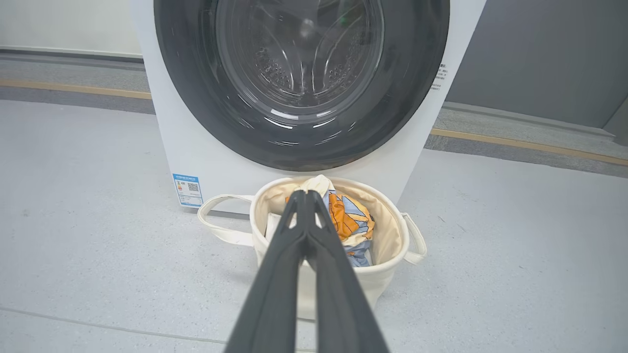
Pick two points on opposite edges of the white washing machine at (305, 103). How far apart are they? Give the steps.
Actual span ≈ 64.3 cm
Edges: (153, 103), (442, 103)
Span in the image = 442 - 153 = 289 px
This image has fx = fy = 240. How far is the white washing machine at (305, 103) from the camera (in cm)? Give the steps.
Depth = focal length · actual span / span in the image = 240 · 64.3 / 289 = 53.4 cm
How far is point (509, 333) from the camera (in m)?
0.589
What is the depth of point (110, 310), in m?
0.507
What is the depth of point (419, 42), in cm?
41.8
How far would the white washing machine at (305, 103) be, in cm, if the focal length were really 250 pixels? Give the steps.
Depth = focal length · actual span / span in the image = 250 · 64.3 / 289 = 55.6 cm
